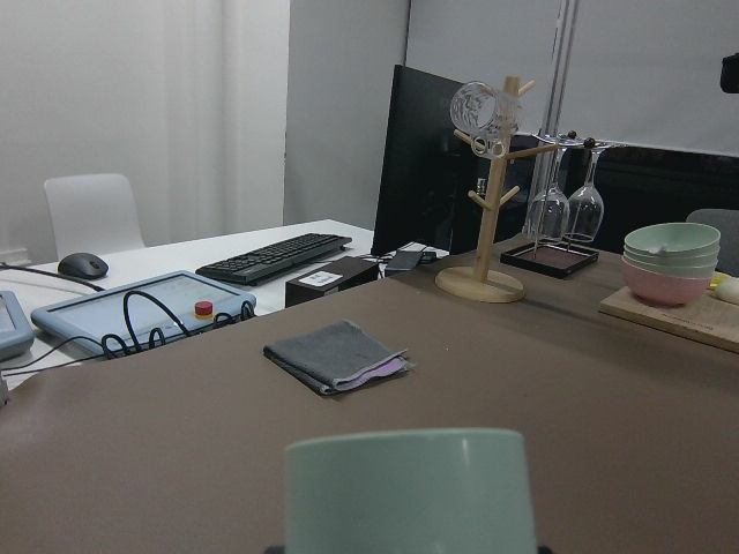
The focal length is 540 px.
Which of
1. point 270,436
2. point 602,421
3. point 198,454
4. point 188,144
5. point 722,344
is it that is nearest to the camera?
point 198,454

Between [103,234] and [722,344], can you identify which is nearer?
[722,344]

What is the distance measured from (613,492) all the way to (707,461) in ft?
0.392

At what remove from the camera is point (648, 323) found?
79.3 cm

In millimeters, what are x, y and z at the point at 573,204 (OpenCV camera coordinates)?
(407, -151, 1075)

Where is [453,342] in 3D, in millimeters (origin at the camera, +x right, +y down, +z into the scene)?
(106, 79, 687)

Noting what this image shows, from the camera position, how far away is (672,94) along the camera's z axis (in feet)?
6.589

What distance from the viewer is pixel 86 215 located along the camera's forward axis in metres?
1.955

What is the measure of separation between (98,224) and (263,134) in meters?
0.745

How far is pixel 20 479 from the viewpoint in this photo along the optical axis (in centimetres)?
39.2

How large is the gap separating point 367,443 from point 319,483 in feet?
0.046

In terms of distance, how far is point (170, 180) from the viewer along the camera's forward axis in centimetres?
253.1

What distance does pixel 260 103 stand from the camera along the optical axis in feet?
7.324

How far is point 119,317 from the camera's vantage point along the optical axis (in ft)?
2.777

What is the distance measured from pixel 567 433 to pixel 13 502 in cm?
45.7

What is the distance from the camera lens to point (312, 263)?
1.277 metres

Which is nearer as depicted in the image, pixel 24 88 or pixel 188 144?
pixel 24 88

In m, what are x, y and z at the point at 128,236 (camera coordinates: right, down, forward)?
(-0.936, -0.172, 2.084)

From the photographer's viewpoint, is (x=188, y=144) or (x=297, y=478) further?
(x=188, y=144)

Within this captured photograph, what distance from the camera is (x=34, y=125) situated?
2.086 m

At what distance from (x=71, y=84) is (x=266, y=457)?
222.8 cm

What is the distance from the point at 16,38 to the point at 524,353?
2212mm

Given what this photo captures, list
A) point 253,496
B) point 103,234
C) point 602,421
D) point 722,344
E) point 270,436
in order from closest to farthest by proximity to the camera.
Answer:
point 253,496, point 270,436, point 602,421, point 722,344, point 103,234
